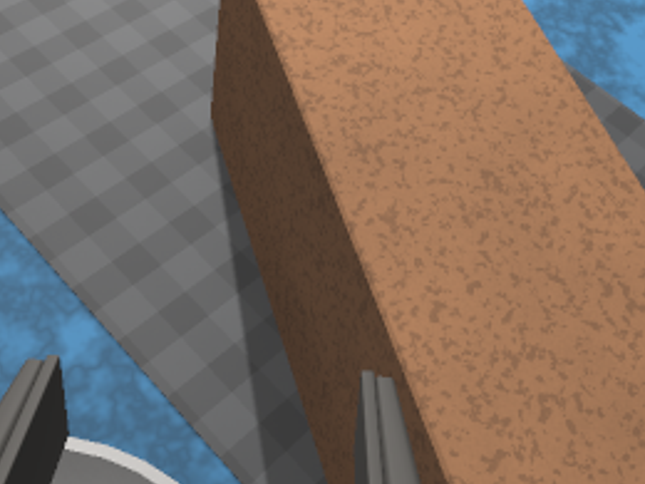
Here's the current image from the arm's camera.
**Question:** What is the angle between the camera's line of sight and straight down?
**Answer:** approximately 33°

